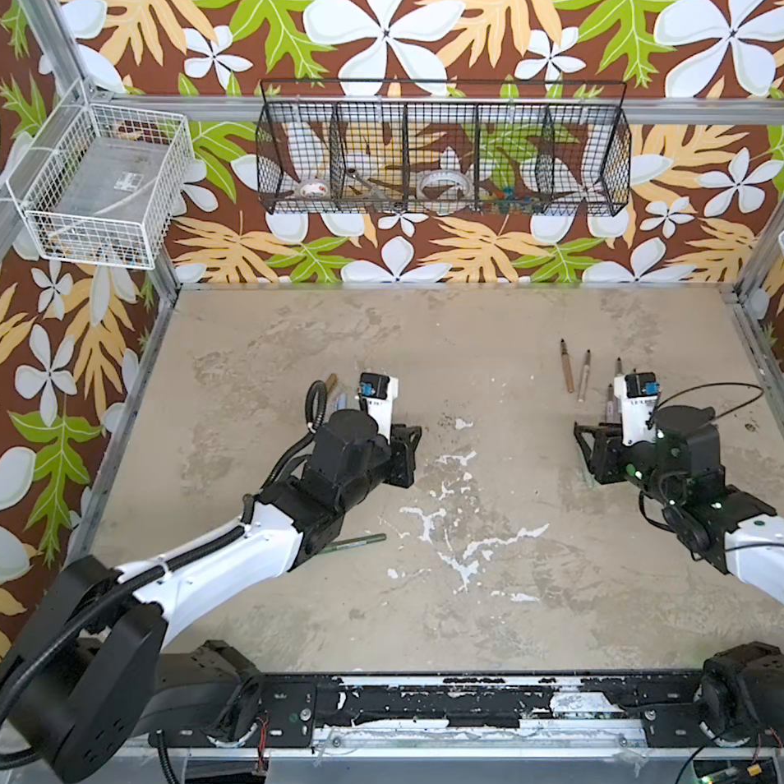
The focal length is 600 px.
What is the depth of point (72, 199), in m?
0.85
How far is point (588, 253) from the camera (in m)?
1.20
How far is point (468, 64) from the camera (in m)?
0.90
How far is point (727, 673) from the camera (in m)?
0.66
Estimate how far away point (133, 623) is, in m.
0.43
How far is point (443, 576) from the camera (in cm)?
87.0
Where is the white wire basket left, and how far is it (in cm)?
(103, 184), 86.9 cm
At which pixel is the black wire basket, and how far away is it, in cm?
(339, 147), 97.9 cm
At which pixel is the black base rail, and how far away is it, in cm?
(650, 714), 75.2 cm
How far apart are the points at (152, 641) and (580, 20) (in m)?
0.90
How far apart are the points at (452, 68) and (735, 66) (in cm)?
42.9
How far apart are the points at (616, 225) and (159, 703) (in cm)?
102.2
